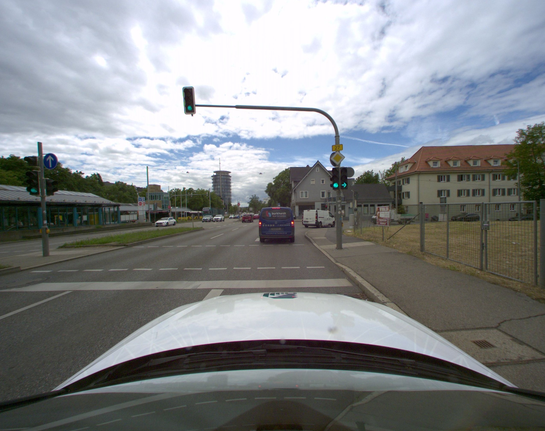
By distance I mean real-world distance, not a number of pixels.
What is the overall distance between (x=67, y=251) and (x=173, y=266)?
21.6 feet

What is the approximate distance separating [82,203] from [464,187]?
60.0m

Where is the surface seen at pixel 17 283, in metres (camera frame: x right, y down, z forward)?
(-5.78, 1.53, 4.85)

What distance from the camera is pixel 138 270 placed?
19.2 ft

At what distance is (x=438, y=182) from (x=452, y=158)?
17.6 feet

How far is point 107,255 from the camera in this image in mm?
8151

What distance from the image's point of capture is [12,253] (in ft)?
31.2

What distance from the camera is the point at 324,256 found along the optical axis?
7.41m

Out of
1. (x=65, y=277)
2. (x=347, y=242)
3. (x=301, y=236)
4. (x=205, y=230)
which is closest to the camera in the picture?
(x=65, y=277)

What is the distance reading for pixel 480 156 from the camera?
128ft

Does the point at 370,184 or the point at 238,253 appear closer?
the point at 238,253

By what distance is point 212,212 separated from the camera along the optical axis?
6276 centimetres

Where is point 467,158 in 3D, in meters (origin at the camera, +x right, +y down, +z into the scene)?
(38.78, -11.12, 39.97)

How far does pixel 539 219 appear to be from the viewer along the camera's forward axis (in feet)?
11.2

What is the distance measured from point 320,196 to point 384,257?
38.1 metres

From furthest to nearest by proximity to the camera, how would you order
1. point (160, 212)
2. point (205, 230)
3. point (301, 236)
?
point (160, 212)
point (205, 230)
point (301, 236)

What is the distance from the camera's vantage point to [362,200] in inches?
1534

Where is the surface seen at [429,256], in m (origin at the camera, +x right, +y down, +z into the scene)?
(4.70, 1.21, 6.08)

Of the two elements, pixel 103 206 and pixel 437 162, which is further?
pixel 437 162

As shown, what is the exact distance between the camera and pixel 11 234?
16.6 m

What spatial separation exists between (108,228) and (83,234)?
396 cm

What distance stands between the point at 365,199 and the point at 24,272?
41.6 m

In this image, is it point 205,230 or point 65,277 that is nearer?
point 65,277
